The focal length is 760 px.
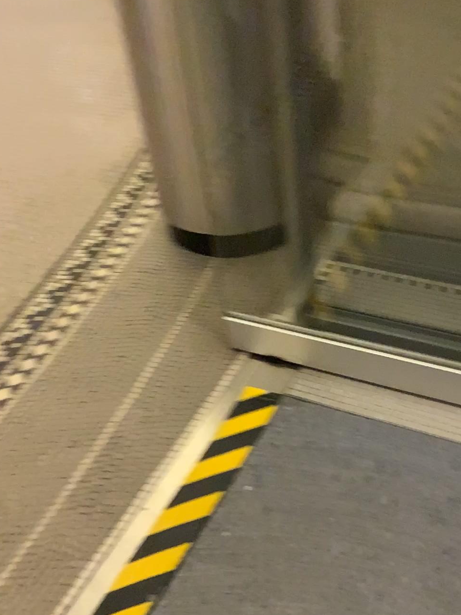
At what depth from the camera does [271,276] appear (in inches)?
92.4

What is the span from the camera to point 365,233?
7.70 ft

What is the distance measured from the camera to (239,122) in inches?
84.3

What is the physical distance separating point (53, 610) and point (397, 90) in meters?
1.63

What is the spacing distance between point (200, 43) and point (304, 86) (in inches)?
12.4

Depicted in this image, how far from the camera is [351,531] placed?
1570 mm

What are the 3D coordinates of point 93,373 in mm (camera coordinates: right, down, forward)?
(-374, 179, 2066)

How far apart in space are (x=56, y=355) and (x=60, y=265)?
0.47 metres

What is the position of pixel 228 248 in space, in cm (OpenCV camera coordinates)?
(0, -19, 248)

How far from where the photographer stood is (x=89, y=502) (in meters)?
1.72

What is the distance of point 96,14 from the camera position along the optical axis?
4737mm

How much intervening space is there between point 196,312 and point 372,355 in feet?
1.91

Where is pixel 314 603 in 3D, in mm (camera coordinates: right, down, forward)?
(164, 571, 1453)

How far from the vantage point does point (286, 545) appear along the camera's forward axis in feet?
5.13

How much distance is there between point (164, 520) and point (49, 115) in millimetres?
2474

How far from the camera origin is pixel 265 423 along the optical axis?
6.04ft

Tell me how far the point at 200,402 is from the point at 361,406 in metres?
0.41

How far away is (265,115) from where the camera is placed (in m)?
2.13
